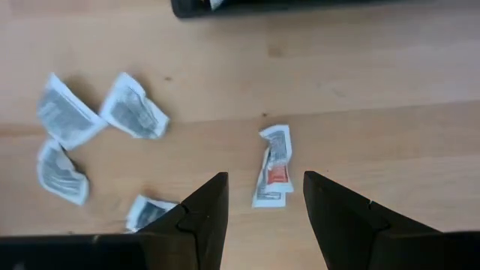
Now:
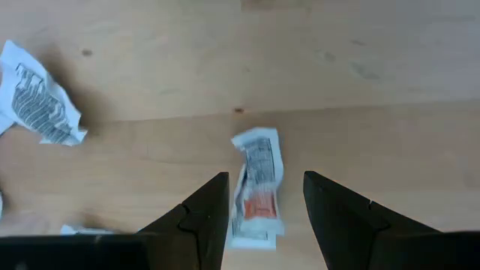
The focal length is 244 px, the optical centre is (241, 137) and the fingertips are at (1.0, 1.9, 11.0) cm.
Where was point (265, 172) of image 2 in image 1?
[280, 152]
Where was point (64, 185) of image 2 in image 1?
[137, 169]
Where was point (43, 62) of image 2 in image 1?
[141, 85]
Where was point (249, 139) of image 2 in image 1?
[271, 132]
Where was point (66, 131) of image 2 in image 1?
[151, 129]
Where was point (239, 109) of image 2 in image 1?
[265, 114]
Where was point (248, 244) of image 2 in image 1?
[266, 204]
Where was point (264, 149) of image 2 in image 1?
[280, 138]
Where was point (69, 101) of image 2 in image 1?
[158, 110]
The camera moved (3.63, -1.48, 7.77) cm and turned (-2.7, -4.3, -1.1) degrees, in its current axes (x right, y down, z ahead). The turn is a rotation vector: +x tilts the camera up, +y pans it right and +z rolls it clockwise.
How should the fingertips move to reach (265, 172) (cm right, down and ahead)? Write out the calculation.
Same point in image 1: (280, 152)
Lens distortion: small
Without the rotation = (280, 152) rotated by (2.7, 4.3, 1.1) degrees = (299, 142)
Shift in x = 299 − 265 = 34 px
Pixels from centre = 299 − 241 = 58 px
Depth = (focal length × move right − pixels from centre × move ahead) / shift = (244 × 3.63 − 58 × 7.77) / 34 = (885.72 − 450.66) / 34 = 435.06 / 34 = 12.8 cm
Right of the camera = (x − centre x) × depth / focal length = (265 − 241) × 12.8 / 244 = 1.3 cm
Down from the camera = (y − centre y) × depth / focal length = (172 − 137) × 12.8 / 244 = 1.8 cm
From the fingertips = (right, down, depth) − fingertips = (1.3, 1.8, 12.8) − (1.0, 1.9, 11.0) = (0.3, -0.1, 1.8) cm
Between the fingers? no
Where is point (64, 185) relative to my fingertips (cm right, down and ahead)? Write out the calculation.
Same point in image 1: (137, 169)
Lens distortion: small
Without the rotation = (137, 169) rotated by (2.7, 4.3, 1.1) degrees = (158, 155)
Shift in x = 158 − 64 = 94 px
Pixels from centre = 158 − 241 = -83 px
Depth = (focal length × move right − pixels from centre × move ahead) / shift = (244 × 3.63 − (-83) × 7.77) / 94 = (885.72 − (-644.91)) / 94 = 1530.63 / 94 = 16.3 cm
Right of the camera ≈ -12.1 cm
Down from the camera ≈ 3.3 cm
From the fingertips = (right, down, depth) − fingertips = (-12.1, 3.3, 16.3) − (1.0, 1.9, 11.0) = (-13.1, 1.4, 5.3) cm
Between the fingers? no
